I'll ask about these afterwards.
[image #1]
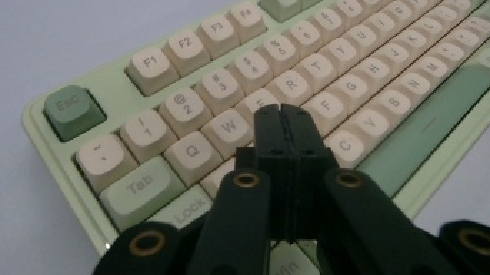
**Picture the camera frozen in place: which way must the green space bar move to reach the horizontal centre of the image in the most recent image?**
Left

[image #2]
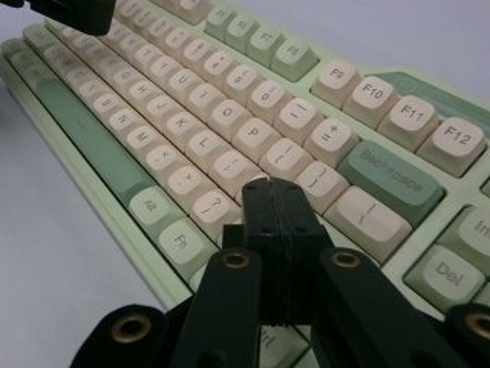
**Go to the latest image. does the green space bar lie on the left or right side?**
Left

